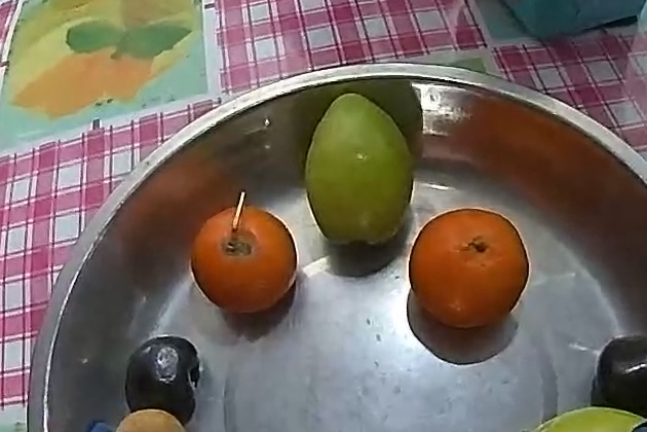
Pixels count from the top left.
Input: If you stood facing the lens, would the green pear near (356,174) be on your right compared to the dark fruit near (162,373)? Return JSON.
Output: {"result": "no"}
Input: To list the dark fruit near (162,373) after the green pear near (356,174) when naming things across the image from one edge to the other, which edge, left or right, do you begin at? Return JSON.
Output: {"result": "right"}
